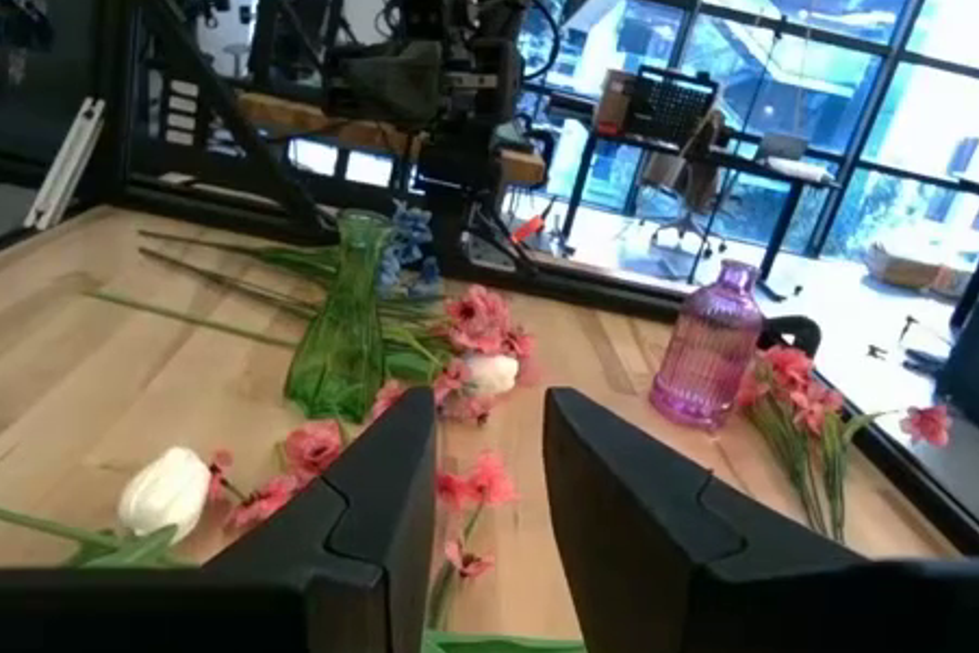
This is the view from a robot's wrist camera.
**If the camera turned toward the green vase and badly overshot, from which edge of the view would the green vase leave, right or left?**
right

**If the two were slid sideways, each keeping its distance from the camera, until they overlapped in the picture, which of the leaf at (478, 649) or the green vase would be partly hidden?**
the green vase

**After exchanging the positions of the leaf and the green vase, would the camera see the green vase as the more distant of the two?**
no

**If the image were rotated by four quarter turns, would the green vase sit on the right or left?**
left

